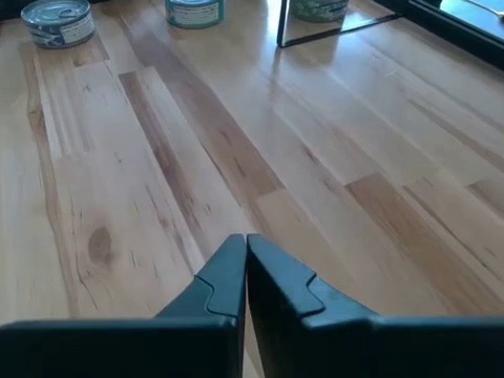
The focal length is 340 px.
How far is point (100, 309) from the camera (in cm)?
22.1
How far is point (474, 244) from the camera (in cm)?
24.8
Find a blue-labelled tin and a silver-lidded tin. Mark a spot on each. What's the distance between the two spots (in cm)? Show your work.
Blue-labelled tin: pixel (192, 16), depth ~ 45.7 cm
Silver-lidded tin: pixel (57, 19), depth ~ 42.6 cm
Difference across the image ~ 17.0 cm
Depth difference = 45.7 - 42.6 = 3.1 cm
Total distance = sqrt(difference across the image**2 + depth difference**2) = sqrt(17.0**2 + 3.1**2) = 17.3 cm
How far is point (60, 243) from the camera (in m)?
0.253
